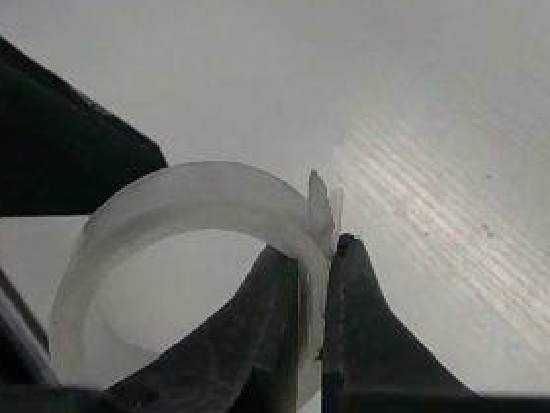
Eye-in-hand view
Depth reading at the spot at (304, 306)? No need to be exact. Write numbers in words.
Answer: eleven centimetres
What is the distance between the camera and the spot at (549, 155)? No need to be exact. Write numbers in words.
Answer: forty-two centimetres
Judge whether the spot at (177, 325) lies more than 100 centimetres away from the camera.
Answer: no
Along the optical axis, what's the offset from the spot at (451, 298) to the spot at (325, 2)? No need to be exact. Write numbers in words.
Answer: eight centimetres
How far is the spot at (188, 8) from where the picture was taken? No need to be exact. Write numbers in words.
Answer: fifty-four centimetres
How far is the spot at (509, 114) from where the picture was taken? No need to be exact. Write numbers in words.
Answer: forty-four centimetres
